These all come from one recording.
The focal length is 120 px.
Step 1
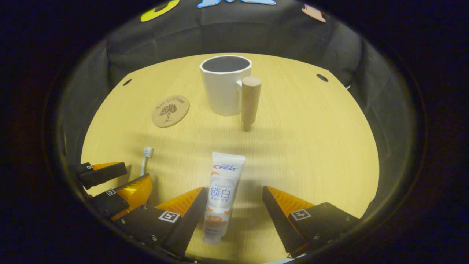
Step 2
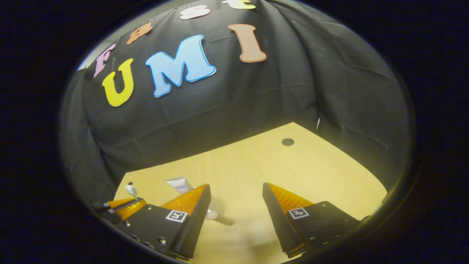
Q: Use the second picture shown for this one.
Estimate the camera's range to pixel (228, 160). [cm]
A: 47.9 centimetres.
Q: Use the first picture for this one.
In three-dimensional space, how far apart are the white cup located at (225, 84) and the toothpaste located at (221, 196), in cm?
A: 17.0 centimetres.
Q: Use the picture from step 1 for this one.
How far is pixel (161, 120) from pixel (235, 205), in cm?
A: 22.9 centimetres.
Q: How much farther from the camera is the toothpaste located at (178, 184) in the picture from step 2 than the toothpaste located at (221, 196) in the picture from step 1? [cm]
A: 6.3 centimetres.
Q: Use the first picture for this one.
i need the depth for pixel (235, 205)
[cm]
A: 14.4 centimetres.
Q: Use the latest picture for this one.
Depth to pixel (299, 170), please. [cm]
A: 33.3 centimetres.
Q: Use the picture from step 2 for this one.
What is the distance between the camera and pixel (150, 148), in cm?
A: 57.4 centimetres.
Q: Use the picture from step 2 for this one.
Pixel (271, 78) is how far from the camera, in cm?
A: 55.3 centimetres.
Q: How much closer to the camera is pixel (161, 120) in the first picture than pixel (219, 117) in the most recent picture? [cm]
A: 38.1 centimetres.
